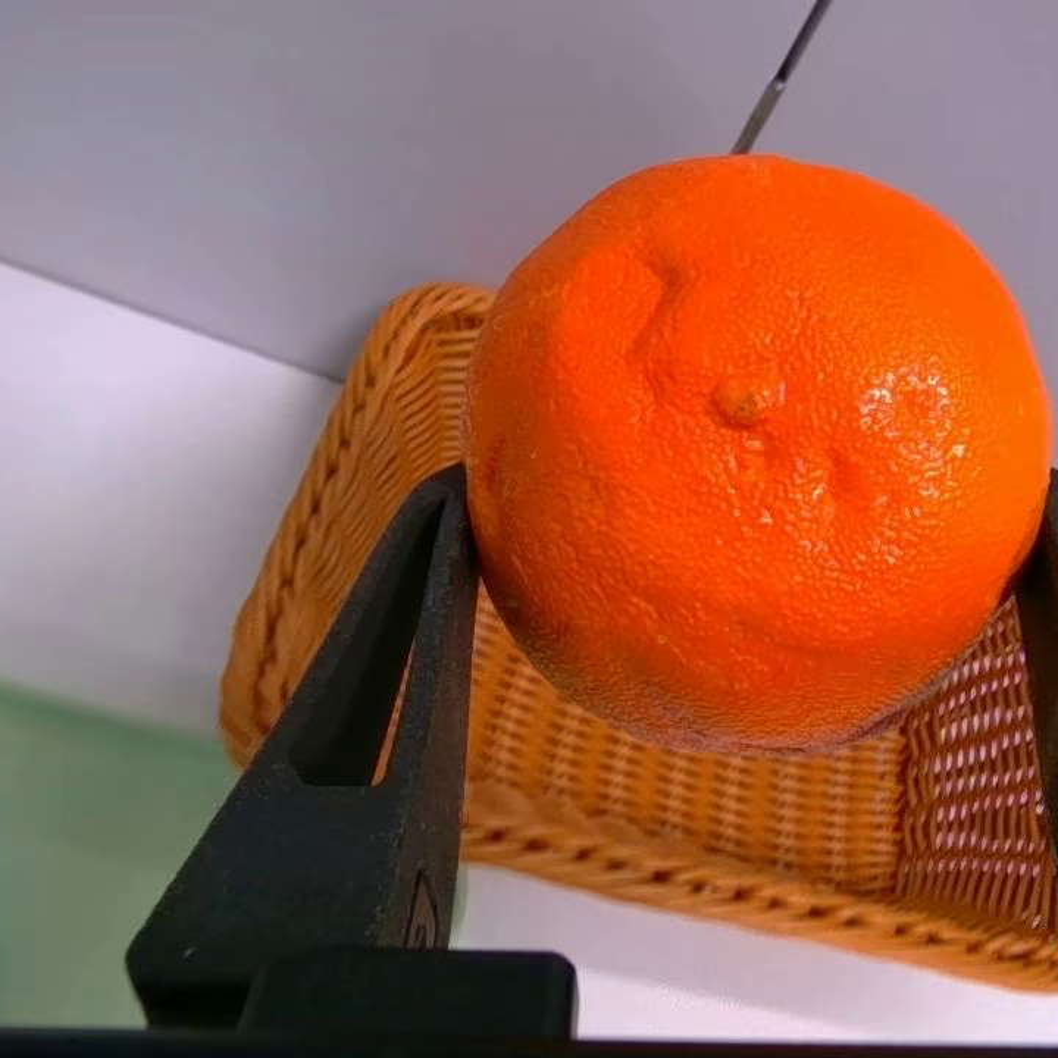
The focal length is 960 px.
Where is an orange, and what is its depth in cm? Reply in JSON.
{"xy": [760, 409], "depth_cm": 9.4}
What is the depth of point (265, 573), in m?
0.27
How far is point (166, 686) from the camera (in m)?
0.33
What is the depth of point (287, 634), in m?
0.26
